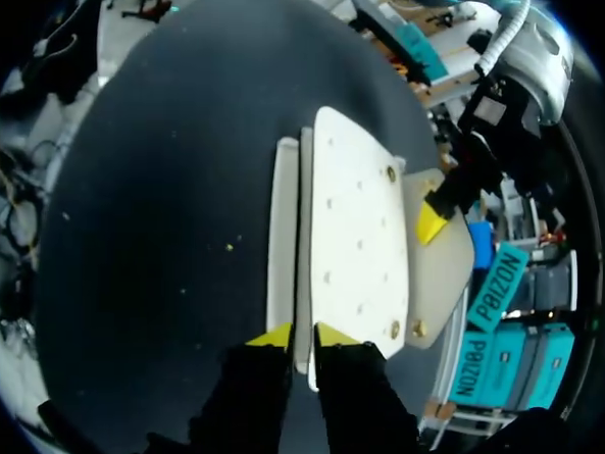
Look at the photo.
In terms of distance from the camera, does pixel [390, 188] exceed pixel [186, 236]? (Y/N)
Y.

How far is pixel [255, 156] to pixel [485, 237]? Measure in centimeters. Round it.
91 cm.

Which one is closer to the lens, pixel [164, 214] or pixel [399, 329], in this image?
Pixel [164, 214].

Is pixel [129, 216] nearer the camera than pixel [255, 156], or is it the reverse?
Pixel [129, 216].

